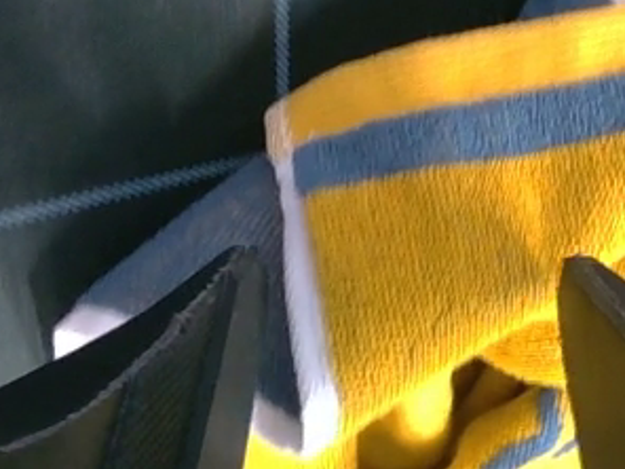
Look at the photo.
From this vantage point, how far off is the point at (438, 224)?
6.1 inches.

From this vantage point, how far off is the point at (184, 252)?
6.8 inches.

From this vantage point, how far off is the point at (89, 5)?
6.0 inches.

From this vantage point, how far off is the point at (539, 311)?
6.1 inches.

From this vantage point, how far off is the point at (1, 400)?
3.5 inches.

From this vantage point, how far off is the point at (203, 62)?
6.6 inches.

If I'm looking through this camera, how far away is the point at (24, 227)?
6.5 inches.

